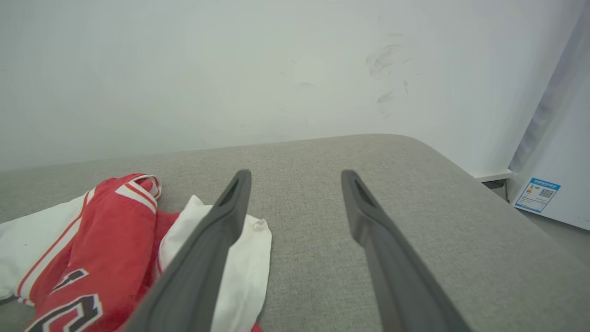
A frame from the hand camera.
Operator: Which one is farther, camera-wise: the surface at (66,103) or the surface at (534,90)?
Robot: surface at (534,90)
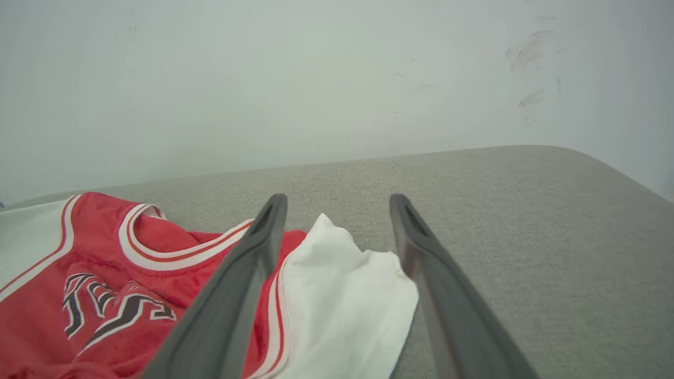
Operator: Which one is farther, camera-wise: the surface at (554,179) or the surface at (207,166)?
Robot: surface at (207,166)
